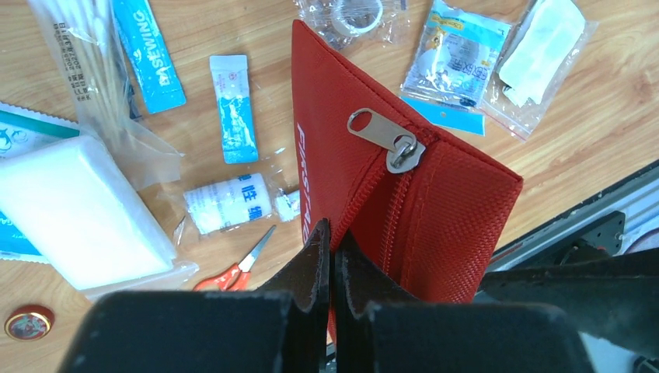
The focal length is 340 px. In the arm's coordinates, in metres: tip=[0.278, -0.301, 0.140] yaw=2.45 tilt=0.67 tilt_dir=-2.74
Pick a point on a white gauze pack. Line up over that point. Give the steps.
White gauze pack: pixel (71, 203)
Spot straight below the gripper: (276, 164)
Gap right in the picture ≈ -0.126 m
Gap up in the picture ≈ -0.007 m
Picture right, in the arm's axes = (cos(yaw), sin(yaw)) = (cos(2.45), sin(2.45)) = (-0.770, 0.638)
Picture up, in the arm's axes = (-sin(yaw), cos(yaw)) = (-0.638, -0.770)
Move = gap right · picture right + gap up · picture up = -0.126 · (-0.770, 0.638) + (-0.007) · (-0.638, -0.770) = (0.101, -0.075) m
Goal = tip + move = (0.278, -0.301) + (0.101, -0.075) = (0.379, -0.376) m
Length of the move = √(0.101² + (-0.075)²) = 0.126 m
Already lined up (within 0.02 m)? 0.126 ≥ 0.02, so no
